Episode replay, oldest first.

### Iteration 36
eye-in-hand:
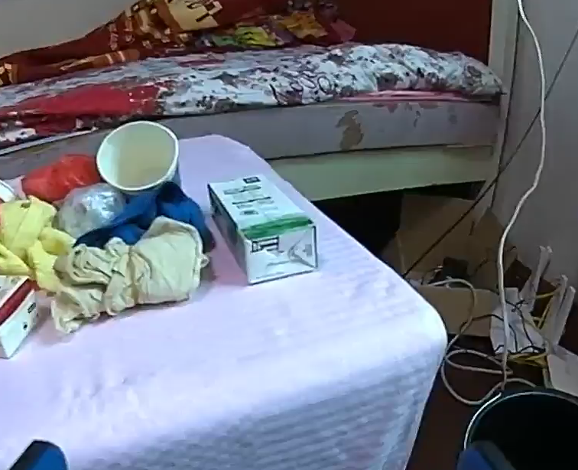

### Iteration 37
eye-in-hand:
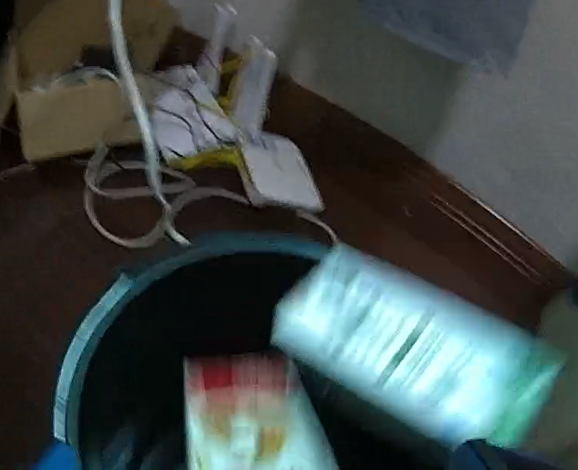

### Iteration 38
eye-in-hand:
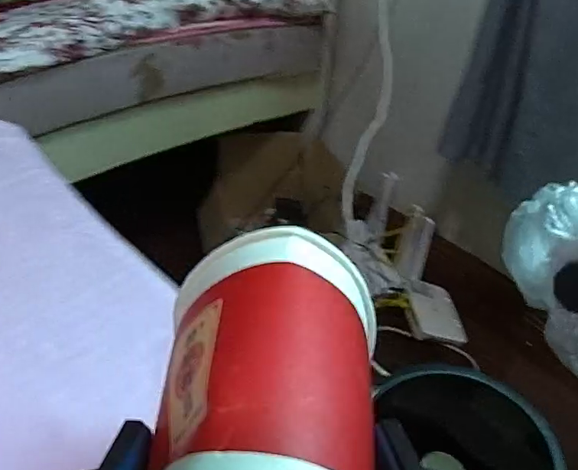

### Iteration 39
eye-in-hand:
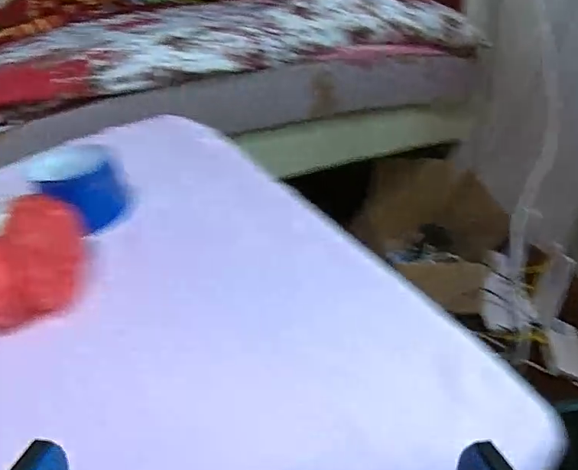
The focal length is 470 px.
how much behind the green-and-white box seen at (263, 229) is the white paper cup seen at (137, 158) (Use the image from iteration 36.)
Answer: approx. 6.9 centimeters
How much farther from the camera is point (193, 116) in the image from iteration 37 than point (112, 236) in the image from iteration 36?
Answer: 37.2 centimeters
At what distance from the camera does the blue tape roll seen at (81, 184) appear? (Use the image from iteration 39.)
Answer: approx. 32.3 centimeters
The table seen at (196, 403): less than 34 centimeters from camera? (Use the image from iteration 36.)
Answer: yes
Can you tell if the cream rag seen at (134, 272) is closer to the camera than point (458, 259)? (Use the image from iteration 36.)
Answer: yes
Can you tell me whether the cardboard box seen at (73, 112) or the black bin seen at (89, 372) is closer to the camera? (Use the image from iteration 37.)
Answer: the black bin
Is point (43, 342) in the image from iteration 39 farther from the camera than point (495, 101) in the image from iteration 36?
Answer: no
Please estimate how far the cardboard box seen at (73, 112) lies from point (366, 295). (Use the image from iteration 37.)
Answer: approx. 56.0 centimeters
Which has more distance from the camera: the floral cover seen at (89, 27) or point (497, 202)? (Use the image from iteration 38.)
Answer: point (497, 202)
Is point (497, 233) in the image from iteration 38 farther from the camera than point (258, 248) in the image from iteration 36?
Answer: yes
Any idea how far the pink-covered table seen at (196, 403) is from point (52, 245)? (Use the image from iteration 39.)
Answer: approx. 13.8 centimeters
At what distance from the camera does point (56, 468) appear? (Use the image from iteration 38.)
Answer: approx. 15.4 centimeters
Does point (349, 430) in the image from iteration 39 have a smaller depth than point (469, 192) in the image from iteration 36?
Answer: yes
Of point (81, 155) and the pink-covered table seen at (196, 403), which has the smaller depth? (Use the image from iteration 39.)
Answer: the pink-covered table seen at (196, 403)
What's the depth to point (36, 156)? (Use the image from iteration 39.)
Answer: approx. 49.0 centimeters
